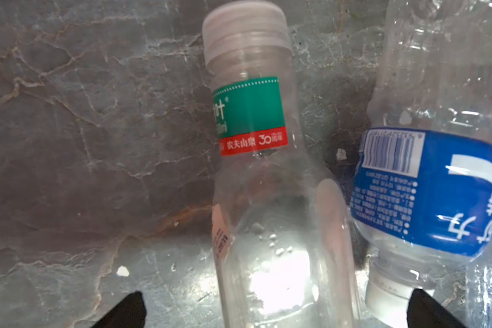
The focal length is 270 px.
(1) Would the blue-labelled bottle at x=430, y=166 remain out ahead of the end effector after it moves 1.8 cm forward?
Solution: yes
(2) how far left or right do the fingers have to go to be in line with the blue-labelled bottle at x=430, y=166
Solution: 6.6 cm to the right
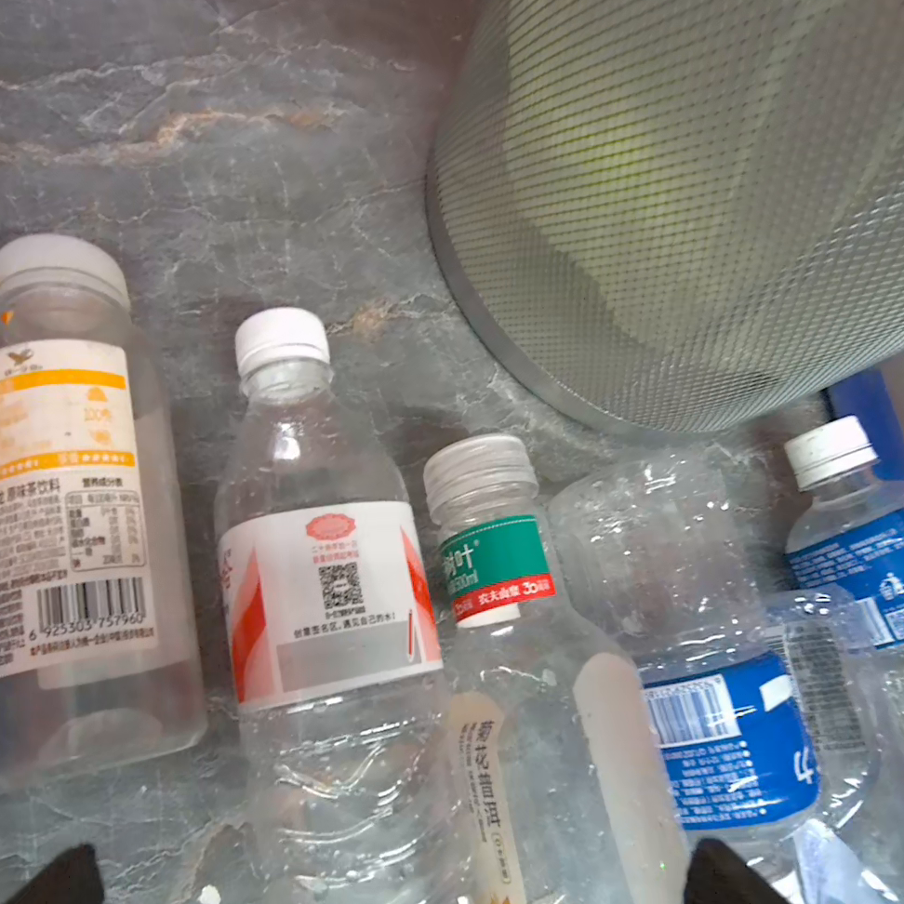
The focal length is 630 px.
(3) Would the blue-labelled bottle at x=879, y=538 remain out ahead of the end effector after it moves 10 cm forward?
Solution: yes
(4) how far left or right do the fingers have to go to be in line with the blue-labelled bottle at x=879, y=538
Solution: 20.4 cm to the right
